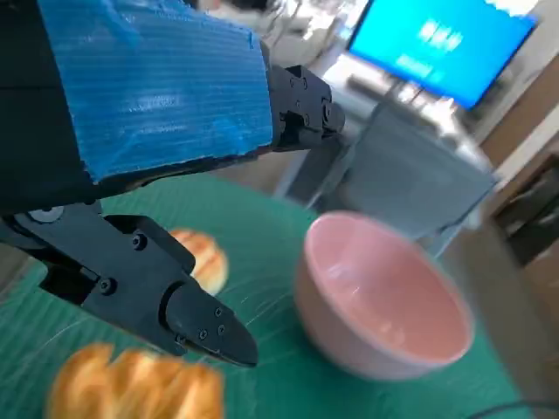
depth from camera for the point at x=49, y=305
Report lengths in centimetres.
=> I'd estimate 27.6 centimetres.
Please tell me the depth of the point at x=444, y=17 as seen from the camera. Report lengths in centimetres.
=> Its depth is about 100.5 centimetres.
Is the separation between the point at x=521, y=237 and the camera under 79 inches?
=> no
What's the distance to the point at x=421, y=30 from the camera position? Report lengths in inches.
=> The camera is 40.5 inches from the point at x=421, y=30.
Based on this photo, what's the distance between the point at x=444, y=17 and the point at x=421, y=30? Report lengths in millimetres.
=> ~67 millimetres
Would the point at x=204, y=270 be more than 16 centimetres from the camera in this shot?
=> yes
